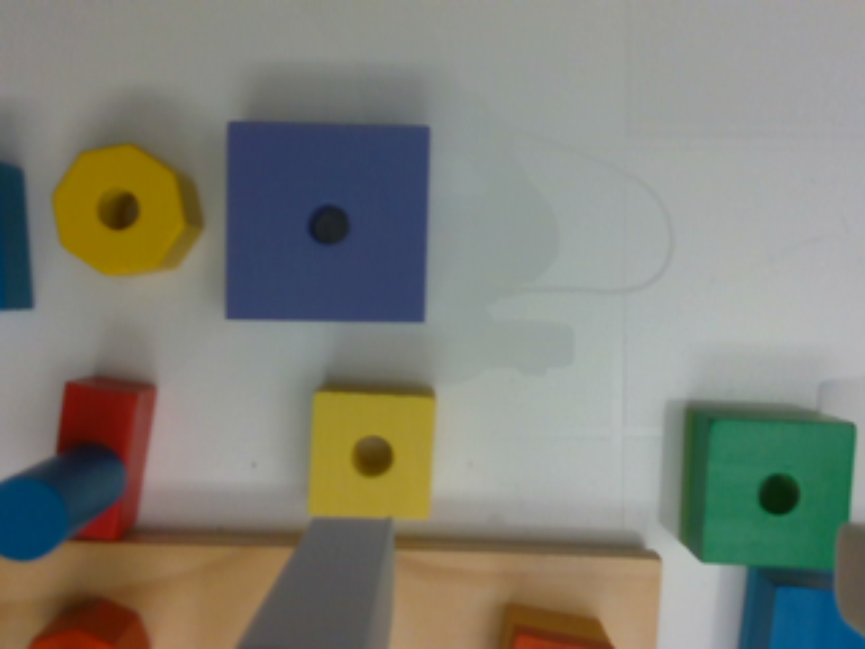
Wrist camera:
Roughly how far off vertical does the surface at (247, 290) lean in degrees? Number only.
88
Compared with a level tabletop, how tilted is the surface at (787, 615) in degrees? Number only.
3
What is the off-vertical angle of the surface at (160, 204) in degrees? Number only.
88
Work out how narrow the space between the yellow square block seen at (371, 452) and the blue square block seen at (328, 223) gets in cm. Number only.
2.8
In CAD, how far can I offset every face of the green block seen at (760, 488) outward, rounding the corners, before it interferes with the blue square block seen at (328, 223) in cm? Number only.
12.0
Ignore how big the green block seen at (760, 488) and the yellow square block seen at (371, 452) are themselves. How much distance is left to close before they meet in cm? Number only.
10.9
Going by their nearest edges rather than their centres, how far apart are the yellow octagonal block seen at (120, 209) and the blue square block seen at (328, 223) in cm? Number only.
1.6
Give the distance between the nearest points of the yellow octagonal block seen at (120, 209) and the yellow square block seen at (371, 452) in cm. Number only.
7.8
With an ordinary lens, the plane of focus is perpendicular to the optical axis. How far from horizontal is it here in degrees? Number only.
3
